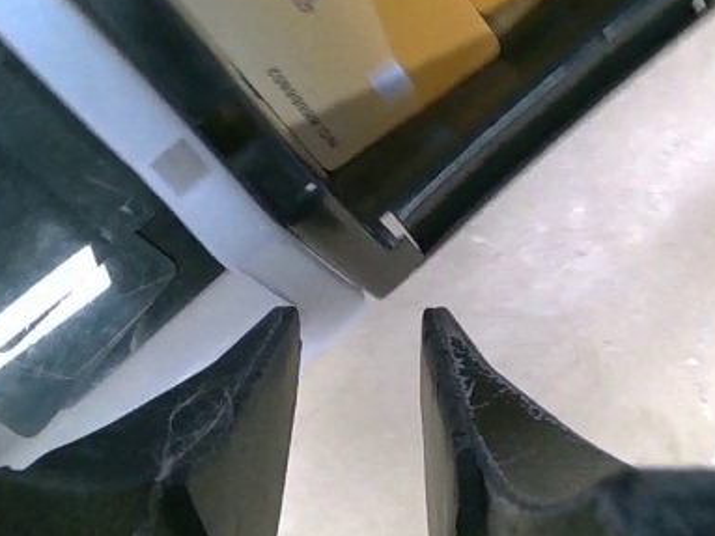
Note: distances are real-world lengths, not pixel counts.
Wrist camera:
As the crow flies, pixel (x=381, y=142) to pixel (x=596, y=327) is 10.4 cm.
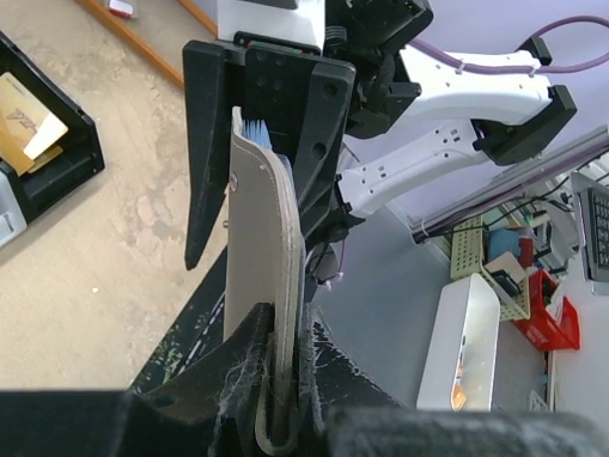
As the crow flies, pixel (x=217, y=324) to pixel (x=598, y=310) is 329.0 cm.
